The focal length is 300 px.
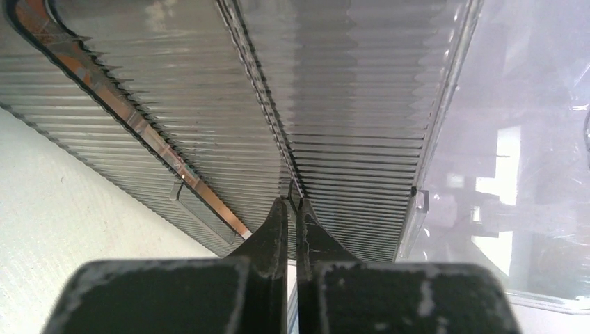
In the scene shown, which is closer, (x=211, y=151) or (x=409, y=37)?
(x=409, y=37)

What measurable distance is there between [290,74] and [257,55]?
1.1 centimetres

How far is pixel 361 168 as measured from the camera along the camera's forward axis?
0.116 m

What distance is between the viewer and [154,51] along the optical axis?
86 millimetres

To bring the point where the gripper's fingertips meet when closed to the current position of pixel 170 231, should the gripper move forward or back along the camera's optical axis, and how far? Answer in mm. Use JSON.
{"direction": "forward", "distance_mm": 54}

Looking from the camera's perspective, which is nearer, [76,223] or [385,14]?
[385,14]

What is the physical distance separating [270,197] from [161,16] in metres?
0.092

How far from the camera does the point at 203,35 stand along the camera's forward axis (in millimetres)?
80

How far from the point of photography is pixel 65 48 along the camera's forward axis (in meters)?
0.089

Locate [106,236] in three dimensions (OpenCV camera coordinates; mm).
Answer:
(-100, 36, 156)

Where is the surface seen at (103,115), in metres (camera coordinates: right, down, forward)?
(-0.072, -0.020, 0.111)

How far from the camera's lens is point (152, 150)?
12.6 cm

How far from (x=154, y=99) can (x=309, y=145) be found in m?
0.056

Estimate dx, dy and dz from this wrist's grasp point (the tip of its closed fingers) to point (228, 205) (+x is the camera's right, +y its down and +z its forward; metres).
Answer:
(-0.035, 0.003, 0.013)

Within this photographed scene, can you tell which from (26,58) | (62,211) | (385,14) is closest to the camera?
(385,14)

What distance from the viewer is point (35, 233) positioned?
123 mm

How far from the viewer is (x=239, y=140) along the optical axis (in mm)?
115

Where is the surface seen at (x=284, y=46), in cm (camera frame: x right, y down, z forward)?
(-0.3, -3.2, 7.9)

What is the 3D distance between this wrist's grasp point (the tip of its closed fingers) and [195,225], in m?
0.081

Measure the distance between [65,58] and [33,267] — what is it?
0.297 feet

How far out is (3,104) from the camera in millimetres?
116

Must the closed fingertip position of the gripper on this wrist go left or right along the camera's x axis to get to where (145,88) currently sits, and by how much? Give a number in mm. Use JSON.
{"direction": "left", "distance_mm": 48}

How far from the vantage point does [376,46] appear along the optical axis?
75mm

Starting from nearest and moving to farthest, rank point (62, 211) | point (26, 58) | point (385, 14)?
point (385, 14), point (26, 58), point (62, 211)

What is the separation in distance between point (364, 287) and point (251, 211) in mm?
136

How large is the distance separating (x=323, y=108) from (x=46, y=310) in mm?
148

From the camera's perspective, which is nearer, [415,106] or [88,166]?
[415,106]
